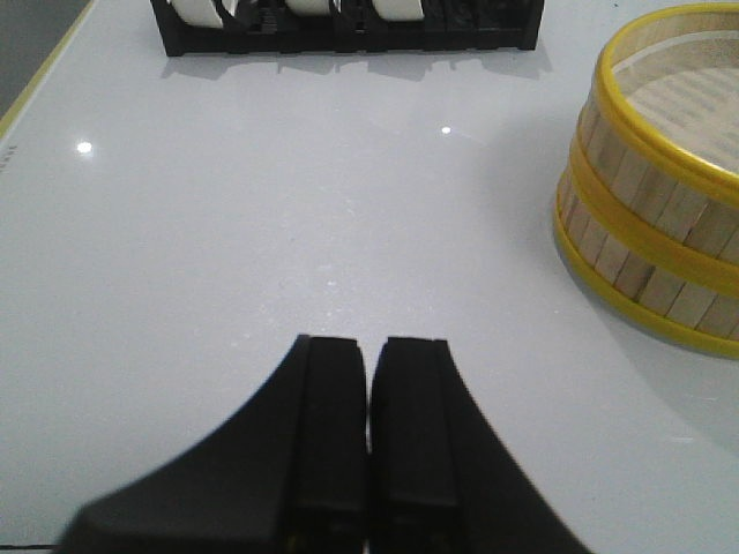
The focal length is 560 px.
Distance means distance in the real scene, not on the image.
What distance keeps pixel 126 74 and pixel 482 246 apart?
1.412ft

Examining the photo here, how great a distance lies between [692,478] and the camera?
12.28 inches

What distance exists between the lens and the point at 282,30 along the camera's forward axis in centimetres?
61.6

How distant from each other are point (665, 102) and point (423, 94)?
24.0cm

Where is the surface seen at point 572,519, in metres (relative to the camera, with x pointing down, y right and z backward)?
(0.141, 0.106, -0.299)

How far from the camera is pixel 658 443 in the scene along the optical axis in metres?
0.326

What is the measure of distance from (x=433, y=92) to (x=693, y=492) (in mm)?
409

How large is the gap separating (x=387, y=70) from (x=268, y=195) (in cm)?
22.1

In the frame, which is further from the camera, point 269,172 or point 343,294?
point 269,172

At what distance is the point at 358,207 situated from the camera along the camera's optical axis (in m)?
0.462

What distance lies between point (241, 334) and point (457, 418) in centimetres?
30.9

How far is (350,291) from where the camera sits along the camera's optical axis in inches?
15.88

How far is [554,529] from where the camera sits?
69mm

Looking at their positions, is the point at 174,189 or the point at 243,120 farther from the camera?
the point at 243,120

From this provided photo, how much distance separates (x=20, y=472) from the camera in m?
0.321

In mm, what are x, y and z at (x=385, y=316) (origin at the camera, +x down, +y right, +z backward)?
(45, 10, -388)

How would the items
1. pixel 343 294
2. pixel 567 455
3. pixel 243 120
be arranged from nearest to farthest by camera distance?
pixel 567 455 < pixel 343 294 < pixel 243 120

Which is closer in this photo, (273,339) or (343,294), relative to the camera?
(273,339)

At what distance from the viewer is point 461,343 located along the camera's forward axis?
0.373 m

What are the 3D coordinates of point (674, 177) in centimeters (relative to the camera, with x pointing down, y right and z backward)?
(-4.0, 16.3, -30.5)

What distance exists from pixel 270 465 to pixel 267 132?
1.603 ft

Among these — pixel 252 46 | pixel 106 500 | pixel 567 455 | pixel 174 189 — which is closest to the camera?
pixel 106 500

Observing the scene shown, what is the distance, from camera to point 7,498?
311 millimetres
